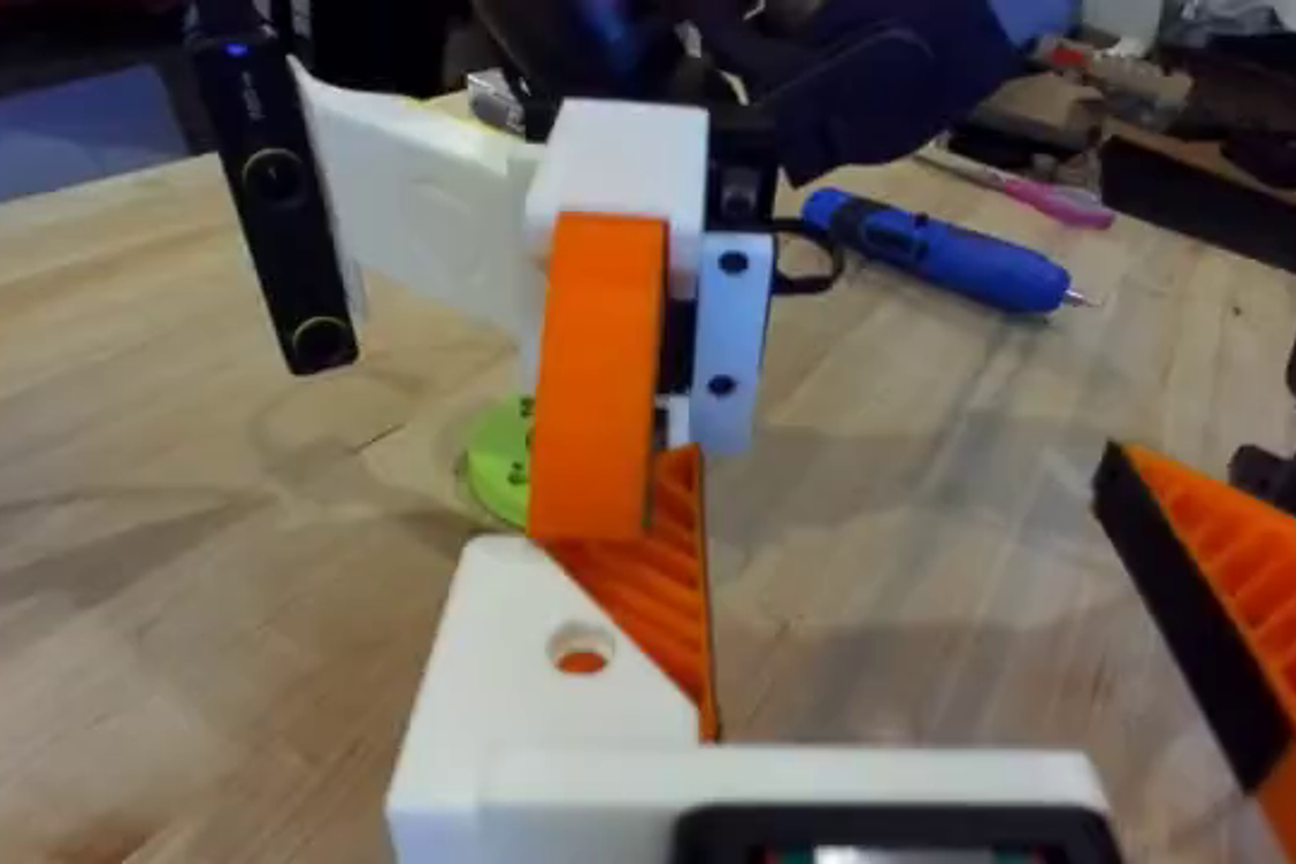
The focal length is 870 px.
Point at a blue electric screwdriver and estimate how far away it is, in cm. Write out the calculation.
Location: (951, 255)
Edges: (806, 209), (1090, 304)
Span in pixels = sqrt((1090 - 806)^2 + (304 - 209)^2) = 299 px
Physical span: about 23.5 cm
Depth = focal length * physical span / span in pixels = 870 * 23.5 / 299 = 68.4 cm
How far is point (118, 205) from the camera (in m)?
0.546
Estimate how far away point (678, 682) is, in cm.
10.6
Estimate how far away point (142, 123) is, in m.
1.462
